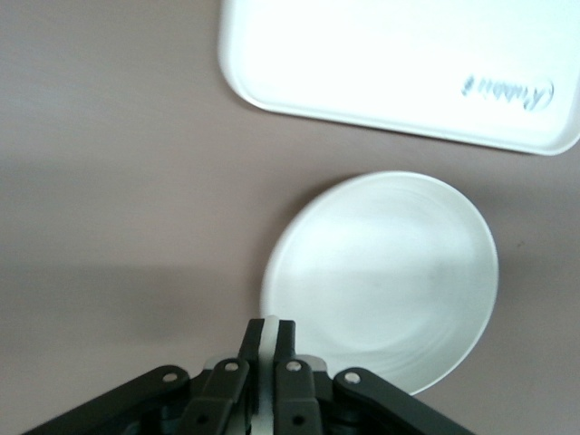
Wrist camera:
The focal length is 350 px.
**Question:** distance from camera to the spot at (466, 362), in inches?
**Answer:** ~13.2 inches

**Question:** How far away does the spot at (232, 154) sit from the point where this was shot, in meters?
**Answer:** ~0.257 meters

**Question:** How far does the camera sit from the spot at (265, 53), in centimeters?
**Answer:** ~24.1 centimeters

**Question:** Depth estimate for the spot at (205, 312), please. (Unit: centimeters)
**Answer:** ~27.9 centimeters

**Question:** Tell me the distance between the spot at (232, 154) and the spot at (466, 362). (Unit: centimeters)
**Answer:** ~29.1 centimeters

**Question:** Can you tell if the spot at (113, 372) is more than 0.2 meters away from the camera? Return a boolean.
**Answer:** true

